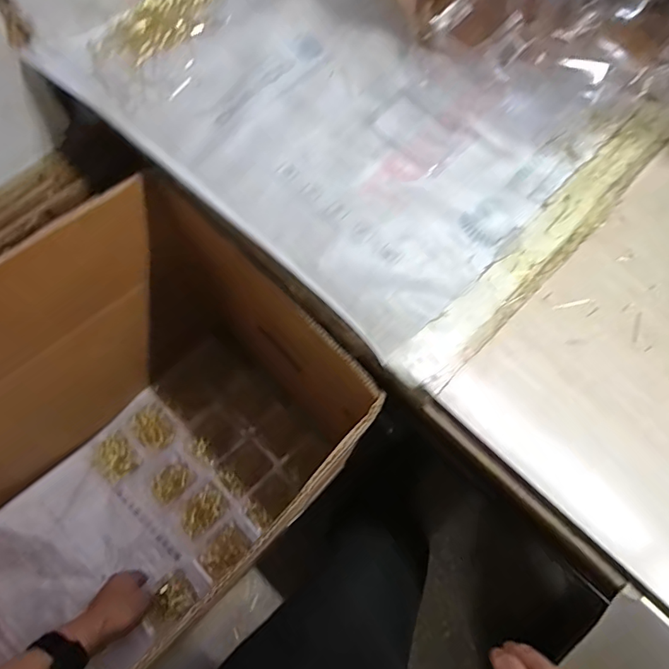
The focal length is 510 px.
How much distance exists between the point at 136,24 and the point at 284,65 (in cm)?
16.6

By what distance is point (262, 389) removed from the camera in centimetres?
83.2

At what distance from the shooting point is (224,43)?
1.680 ft

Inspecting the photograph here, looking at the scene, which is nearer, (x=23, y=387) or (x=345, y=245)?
(x=345, y=245)

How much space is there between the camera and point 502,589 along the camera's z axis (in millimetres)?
985

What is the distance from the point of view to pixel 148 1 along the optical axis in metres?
0.530

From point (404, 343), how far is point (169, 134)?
29.5cm

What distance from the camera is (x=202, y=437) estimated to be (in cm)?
79.0

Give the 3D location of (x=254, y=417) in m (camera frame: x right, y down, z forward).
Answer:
(-0.131, 0.136, 0.827)

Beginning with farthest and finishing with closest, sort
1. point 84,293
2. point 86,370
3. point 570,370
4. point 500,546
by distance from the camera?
point 500,546, point 86,370, point 84,293, point 570,370

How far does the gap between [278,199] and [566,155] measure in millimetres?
275

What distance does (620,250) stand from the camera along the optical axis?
1.449 ft

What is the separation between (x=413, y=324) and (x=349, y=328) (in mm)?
51

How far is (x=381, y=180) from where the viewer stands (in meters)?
0.459

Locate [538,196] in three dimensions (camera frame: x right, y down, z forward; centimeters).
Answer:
(18.5, -12.5, 46.0)

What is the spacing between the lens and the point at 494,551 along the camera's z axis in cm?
102.1

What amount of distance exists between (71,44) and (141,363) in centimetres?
41.5

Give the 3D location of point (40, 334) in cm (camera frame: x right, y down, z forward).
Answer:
(-32.9, 0.0, 56.7)

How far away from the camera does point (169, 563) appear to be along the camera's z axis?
29.02 inches

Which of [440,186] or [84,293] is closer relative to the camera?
[440,186]

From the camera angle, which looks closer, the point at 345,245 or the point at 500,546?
the point at 345,245

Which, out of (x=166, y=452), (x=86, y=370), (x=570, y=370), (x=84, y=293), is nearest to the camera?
(x=570, y=370)

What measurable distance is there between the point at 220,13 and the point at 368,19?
0.510 ft
